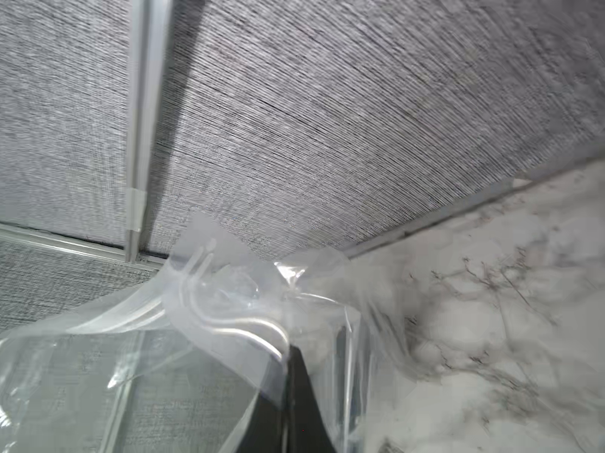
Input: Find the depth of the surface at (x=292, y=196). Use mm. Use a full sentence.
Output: In camera coordinates, the surface at (x=292, y=196) has a depth of 417 mm.
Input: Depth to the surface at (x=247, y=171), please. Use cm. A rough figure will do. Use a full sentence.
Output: Looking through the camera, the surface at (x=247, y=171) is about 37 cm away.
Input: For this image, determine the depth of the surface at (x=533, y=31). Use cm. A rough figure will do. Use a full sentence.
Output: The distance from the camera to the surface at (x=533, y=31) is 19 cm.
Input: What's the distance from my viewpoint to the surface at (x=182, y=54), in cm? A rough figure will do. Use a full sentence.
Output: Relative to the camera, the surface at (x=182, y=54) sits at a depth of 22 cm.
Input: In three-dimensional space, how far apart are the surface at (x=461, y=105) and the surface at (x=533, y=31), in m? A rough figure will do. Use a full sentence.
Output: The distance from the surface at (x=461, y=105) to the surface at (x=533, y=31) is 0.06 m.
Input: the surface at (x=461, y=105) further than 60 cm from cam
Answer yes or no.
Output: no
